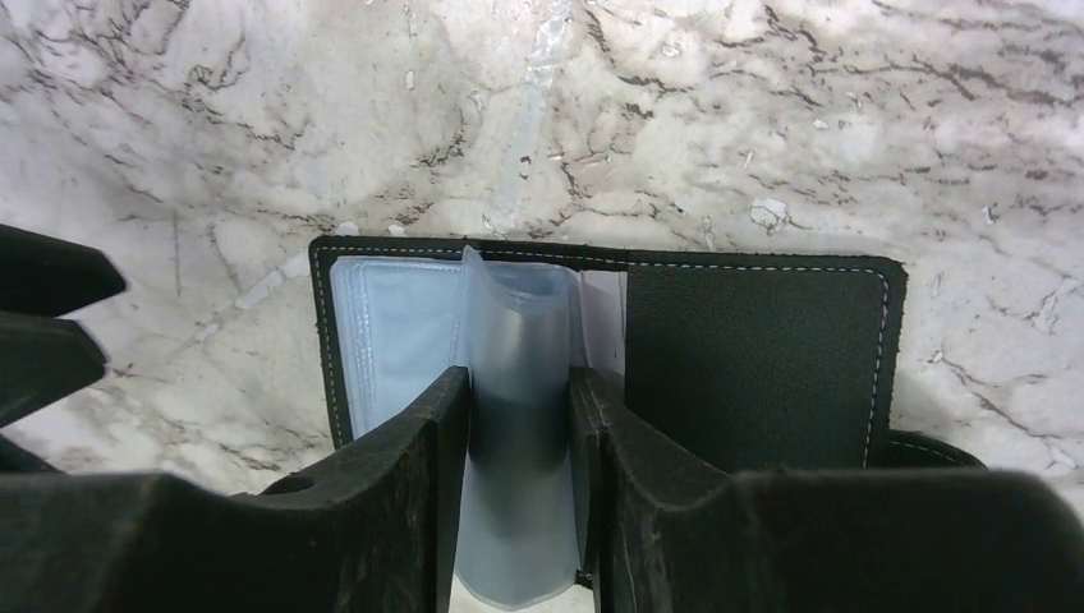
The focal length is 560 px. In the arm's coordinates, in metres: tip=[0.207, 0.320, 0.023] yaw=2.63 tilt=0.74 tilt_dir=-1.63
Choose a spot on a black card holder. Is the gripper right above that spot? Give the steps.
Black card holder: at (762, 332)
Going straight down, the gripper lands at: (520, 378)
Gap right in the picture ≈ 0.060 m
Gap up in the picture ≈ 0.018 m
Picture right, in the arm's axes = (cos(yaw), sin(yaw)) = (cos(2.63), sin(2.63)) = (-0.872, 0.490)
Picture up, in the arm's axes = (-sin(yaw), cos(yaw)) = (-0.490, -0.872)
Move = gap right · picture right + gap up · picture up = 0.060 · (-0.872, 0.490) + 0.018 · (-0.490, -0.872) = (-0.061, 0.014) m
Target = tip + move = (0.207, 0.320) + (-0.061, 0.014) = (0.146, 0.334) m
Distance to move = √((-0.061)² + 0.014²) = 0.063 m
Lined up (within 0.02 m)? 0.063 ≥ 0.02, so no
